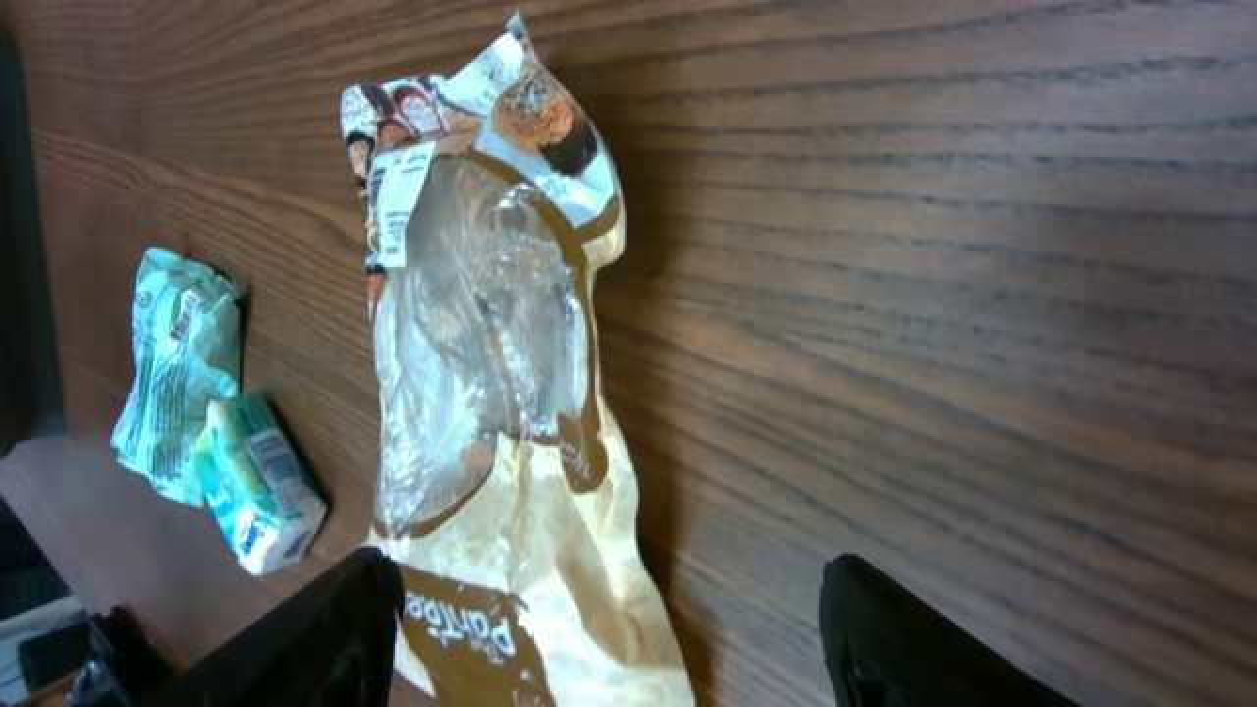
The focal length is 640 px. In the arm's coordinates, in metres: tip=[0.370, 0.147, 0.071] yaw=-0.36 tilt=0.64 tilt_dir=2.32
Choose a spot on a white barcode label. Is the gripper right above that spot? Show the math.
White barcode label: at (399, 167)
Where the gripper would land: (800, 446)
Offset right in the image ≈ -0.126 m
Offset up in the image ≈ 0.074 m
Image right, in the arm's axes = (cos(yaw), sin(yaw)) = (cos(-0.36), sin(-0.36)) = (0.936, -0.352)
Image up, in the arm's axes = (-sin(yaw), cos(yaw)) = (0.352, 0.936)
Move = offset right × image right + offset up × image up = -0.126 × (0.936, -0.352) + 0.074 × (0.352, 0.936) = (-0.092, 0.114) m
Goal = tip + move = (0.370, 0.147) + (-0.092, 0.114) = (0.278, 0.261) m
Length of the move = √((-0.092)² + 0.114²) = 0.146 m
Lined up (within 0.02 m)? 0.146 ≥ 0.02, so no
